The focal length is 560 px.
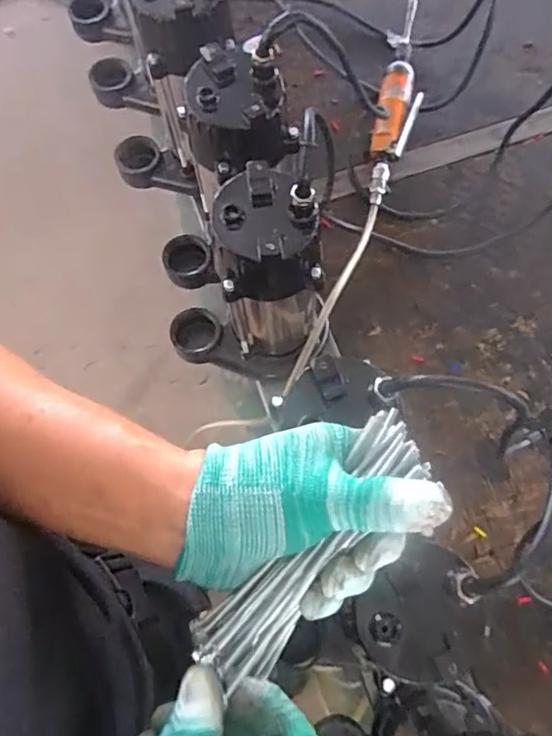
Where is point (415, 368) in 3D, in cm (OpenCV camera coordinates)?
(16.2, 0.1, 63.8)

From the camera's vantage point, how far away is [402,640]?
13.49 inches

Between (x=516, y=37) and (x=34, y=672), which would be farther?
(x=516, y=37)

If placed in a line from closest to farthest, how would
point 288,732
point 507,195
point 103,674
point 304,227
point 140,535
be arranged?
point 288,732, point 140,535, point 103,674, point 304,227, point 507,195

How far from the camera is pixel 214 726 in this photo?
0.253 meters

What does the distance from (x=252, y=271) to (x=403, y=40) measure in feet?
1.565

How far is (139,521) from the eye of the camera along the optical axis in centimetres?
29.0

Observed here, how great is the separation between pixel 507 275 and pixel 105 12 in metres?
0.639

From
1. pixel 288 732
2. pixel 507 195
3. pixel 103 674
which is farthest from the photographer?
pixel 507 195

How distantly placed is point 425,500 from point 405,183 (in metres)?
0.550

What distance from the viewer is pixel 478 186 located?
2.325 feet

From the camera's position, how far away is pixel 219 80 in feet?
1.617

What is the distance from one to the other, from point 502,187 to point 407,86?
0.583 feet

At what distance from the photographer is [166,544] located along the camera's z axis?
0.290m

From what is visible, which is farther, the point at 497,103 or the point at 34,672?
the point at 497,103

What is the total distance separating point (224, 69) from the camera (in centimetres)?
48.6

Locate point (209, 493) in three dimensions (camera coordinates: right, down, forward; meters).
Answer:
(-0.031, 0.061, 0.274)

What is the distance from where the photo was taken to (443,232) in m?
0.694

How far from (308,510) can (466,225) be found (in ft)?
1.778

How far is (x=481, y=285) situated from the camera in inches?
25.74

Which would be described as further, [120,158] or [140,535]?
[120,158]

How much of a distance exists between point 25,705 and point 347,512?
165 mm

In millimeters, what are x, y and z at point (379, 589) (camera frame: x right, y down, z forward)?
(67, 141, 352)
